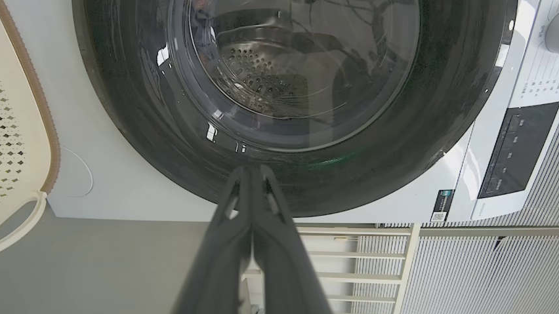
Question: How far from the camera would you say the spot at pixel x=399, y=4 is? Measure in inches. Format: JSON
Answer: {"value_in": 13.5}

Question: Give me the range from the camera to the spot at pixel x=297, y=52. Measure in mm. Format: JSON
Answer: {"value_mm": 392}

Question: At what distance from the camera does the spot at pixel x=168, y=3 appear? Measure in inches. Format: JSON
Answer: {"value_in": 13.9}

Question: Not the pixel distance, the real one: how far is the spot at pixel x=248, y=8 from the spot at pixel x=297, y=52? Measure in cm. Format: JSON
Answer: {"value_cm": 8.1}

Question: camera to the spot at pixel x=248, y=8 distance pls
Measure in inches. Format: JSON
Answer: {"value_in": 14.4}

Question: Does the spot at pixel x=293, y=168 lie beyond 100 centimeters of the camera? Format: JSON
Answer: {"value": false}

